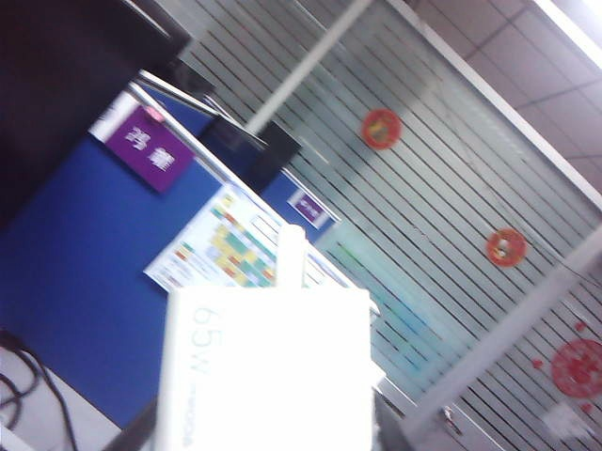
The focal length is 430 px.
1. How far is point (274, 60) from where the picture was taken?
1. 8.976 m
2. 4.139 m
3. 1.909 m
3.
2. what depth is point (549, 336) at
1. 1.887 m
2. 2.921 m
1.
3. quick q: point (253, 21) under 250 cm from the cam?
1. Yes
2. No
1.
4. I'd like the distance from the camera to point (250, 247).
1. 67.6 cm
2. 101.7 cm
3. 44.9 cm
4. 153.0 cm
1.
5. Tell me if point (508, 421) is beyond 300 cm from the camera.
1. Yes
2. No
2.
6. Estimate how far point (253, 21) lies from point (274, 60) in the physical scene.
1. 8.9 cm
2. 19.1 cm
2.
